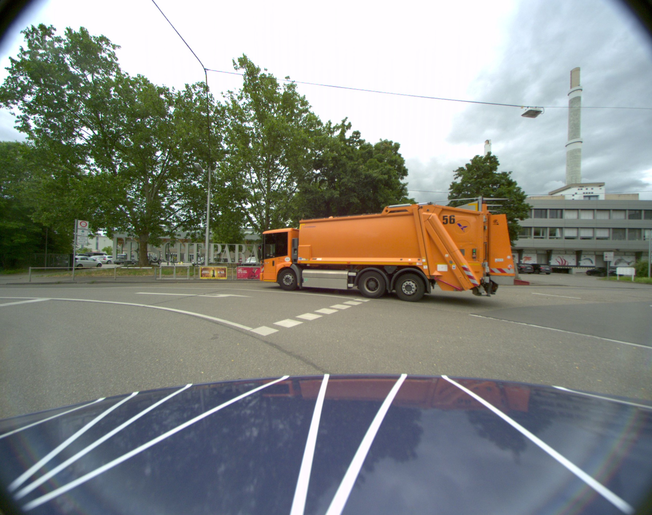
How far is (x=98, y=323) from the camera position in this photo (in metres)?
5.64

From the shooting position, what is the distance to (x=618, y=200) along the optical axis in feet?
126

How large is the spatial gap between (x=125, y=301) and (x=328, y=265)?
7477mm

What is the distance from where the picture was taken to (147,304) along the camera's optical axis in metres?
7.68

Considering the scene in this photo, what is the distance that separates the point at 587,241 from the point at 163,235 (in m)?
62.7

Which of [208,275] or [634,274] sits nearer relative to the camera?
[208,275]

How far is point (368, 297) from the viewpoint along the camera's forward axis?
9.18 metres

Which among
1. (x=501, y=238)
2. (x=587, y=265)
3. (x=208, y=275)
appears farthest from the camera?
(x=587, y=265)

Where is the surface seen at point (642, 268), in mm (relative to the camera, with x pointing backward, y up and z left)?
(-24947, -937, -34290)

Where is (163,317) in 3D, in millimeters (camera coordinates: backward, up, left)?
(-6109, -1533, 4366)

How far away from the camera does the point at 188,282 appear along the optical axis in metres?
15.9

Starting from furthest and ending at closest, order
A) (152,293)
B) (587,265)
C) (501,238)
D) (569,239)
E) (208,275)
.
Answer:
1. (587,265)
2. (569,239)
3. (208,275)
4. (152,293)
5. (501,238)

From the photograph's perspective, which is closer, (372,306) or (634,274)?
(372,306)

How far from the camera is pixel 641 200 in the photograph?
38.1 m

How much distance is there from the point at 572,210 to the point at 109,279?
6265cm

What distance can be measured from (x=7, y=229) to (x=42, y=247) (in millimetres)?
7207

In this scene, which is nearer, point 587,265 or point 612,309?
point 612,309

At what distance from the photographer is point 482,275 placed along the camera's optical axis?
22.2ft

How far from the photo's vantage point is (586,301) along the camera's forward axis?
31.2ft

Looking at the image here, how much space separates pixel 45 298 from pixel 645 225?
70.3 metres

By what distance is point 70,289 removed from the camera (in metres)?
11.9

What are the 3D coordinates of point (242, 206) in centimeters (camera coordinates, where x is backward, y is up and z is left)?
(-2063, 482, 760)

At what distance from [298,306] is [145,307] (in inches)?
190
